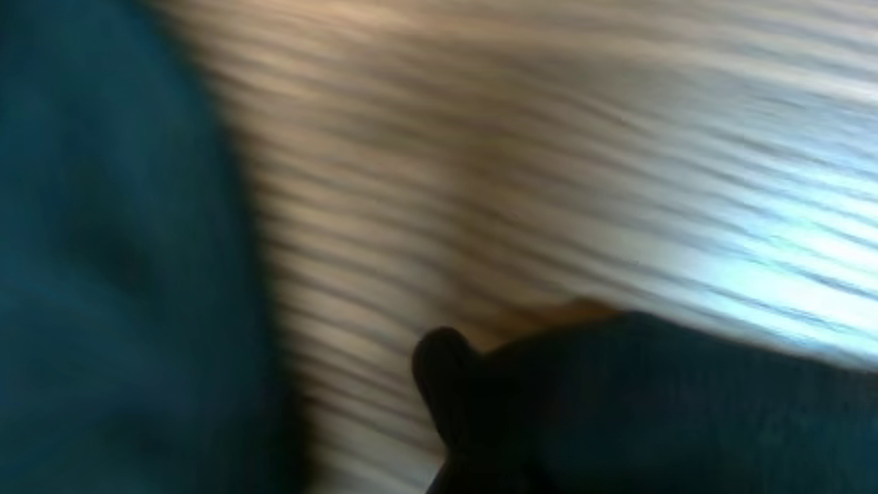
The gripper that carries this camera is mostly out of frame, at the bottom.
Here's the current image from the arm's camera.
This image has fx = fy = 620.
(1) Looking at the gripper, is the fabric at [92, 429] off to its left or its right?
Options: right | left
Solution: left
